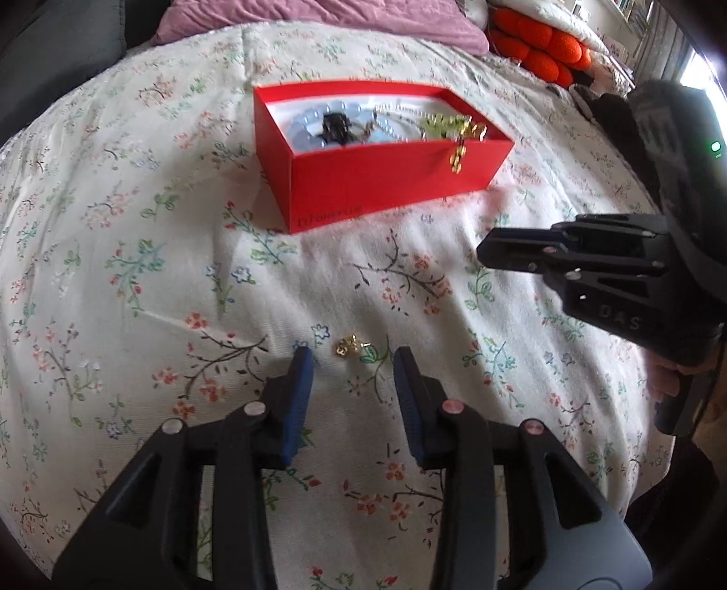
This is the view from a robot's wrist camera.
camera proximity point (344,66) vs point (209,193):
point (209,193)
point (268,215) observed depth:
16.0 cm
measured distance point (344,66) to point (209,193):
25.9 cm
viewer distance to point (257,243):
14.7 cm
point (500,362) distance to camera:
14.0 cm
viewer distance to point (544,303):
16.5 cm
point (257,243) to point (268,215) dist:
2.3 cm
point (445,160) depth estimate:
15.9 cm
